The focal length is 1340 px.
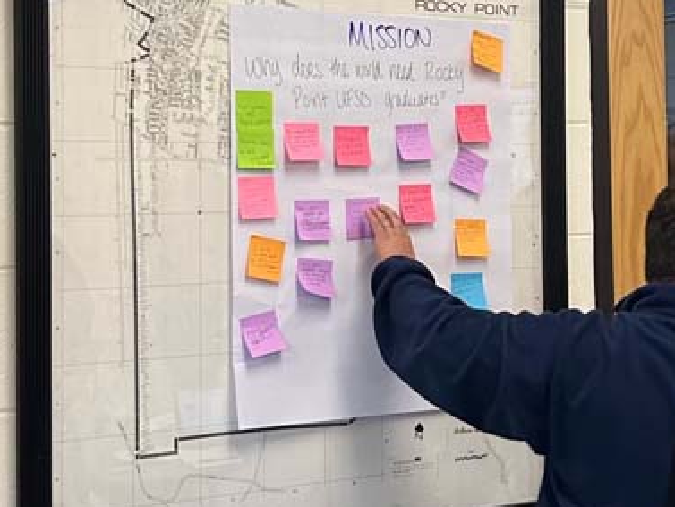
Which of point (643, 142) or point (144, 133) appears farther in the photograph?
point (643, 142)

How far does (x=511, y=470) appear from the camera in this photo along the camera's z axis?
7.76 ft

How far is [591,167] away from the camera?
246 cm

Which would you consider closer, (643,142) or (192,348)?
(192,348)

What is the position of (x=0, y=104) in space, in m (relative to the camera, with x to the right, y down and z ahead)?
(-0.48, -0.21, 1.92)

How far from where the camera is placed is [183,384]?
6.68 feet

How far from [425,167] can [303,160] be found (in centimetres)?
23

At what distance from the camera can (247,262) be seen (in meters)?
2.09

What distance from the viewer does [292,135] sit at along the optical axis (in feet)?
6.99

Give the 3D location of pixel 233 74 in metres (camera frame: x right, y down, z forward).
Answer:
(-0.16, -0.27, 2.08)

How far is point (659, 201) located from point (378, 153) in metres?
0.46

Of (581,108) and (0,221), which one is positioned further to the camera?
(581,108)

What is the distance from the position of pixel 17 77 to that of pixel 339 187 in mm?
542

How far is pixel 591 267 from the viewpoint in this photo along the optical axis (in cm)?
246

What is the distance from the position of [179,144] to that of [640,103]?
0.95 m

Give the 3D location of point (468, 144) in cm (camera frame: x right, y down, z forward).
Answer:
(22, -19, 230)

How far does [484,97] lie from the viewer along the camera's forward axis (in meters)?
2.33

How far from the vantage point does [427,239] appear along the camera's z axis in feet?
7.42

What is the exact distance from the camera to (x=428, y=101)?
2269mm

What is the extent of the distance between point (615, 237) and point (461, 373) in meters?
0.65

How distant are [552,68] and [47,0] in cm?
92
